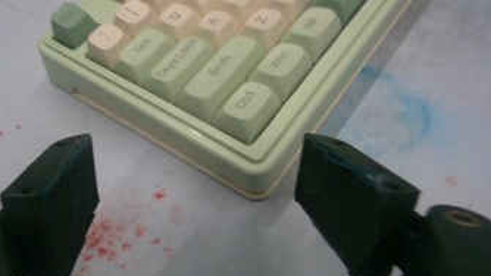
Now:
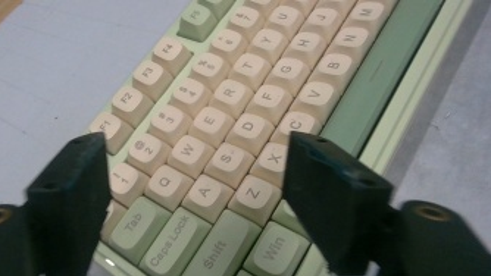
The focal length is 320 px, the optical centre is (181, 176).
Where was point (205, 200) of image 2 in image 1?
[214, 26]
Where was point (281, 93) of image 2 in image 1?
out of view
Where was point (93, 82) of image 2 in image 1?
out of view
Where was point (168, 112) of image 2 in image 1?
out of view
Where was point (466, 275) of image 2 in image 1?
on the gripper
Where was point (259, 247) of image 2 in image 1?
[265, 59]
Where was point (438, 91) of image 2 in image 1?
out of view
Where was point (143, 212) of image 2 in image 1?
[152, 37]
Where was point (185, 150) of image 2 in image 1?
out of view
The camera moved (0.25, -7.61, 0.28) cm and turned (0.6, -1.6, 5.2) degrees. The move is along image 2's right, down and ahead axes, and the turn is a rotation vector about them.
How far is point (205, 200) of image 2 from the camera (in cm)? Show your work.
In image 1: (214, 26)
Lens distortion: small
Without the rotation = (214, 26) rotated by (-0.6, 1.6, -5.2) degrees = (209, 27)
Disparity in y = 27 − 200 = -173 px
Pixels from centre = 27 − 176 = -149 px
Depth = (focal length × move down − pixels from centre × move ahead) / disparity = (320 × (-7.61) − (-149) × 0.28) / (-173) = (-2435.2 − (-41.72)) / (-173) = -2393.48 / (-173) = 13.8 cm
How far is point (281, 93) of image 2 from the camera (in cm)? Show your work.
In image 1: out of view, so can't triangulate
Depth by eye ≈ 15.2 cm
